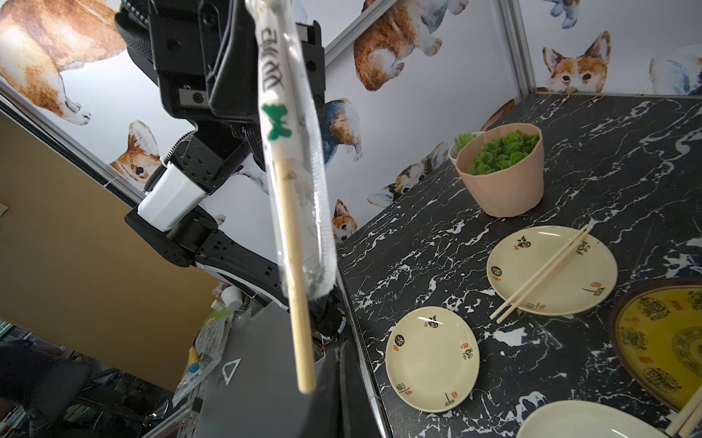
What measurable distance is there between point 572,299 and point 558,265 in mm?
51

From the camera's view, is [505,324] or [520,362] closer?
[520,362]

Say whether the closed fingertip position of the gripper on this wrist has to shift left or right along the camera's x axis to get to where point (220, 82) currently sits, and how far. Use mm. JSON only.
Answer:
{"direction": "left", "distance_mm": 58}

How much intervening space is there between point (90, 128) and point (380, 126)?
70.3cm

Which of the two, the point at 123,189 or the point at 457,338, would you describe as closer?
the point at 457,338

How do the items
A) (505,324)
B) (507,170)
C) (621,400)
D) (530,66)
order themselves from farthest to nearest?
(530,66), (507,170), (505,324), (621,400)

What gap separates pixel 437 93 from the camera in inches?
26.88

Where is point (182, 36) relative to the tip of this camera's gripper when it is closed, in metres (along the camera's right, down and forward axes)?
(-0.088, -0.146, 0.040)

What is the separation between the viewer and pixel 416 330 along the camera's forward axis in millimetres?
441

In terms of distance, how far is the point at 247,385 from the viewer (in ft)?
2.047

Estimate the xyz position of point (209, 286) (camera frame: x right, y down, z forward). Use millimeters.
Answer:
(-508, 232, 953)

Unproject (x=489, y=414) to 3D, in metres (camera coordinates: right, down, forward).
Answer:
(0.191, 0.230, 0.314)

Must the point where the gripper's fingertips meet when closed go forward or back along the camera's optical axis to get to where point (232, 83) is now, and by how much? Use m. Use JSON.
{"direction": "forward", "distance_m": 0.023}

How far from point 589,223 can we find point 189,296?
116.1 cm

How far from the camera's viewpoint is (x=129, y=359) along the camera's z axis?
1029 millimetres

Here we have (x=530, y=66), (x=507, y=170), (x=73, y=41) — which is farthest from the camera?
(x=530, y=66)

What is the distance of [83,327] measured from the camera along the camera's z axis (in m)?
0.924

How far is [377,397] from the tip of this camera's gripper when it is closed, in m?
0.391

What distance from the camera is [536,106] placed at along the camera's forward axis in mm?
636

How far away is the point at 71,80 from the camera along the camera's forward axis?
523 mm

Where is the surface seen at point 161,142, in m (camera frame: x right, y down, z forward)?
(-0.443, -0.184, 0.608)

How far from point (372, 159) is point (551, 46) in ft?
1.626

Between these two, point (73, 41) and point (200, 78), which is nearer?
point (200, 78)

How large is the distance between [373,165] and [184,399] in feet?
2.780

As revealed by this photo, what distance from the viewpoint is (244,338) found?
2.526ft

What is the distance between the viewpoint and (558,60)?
0.604 meters

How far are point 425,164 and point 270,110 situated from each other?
2.537 ft
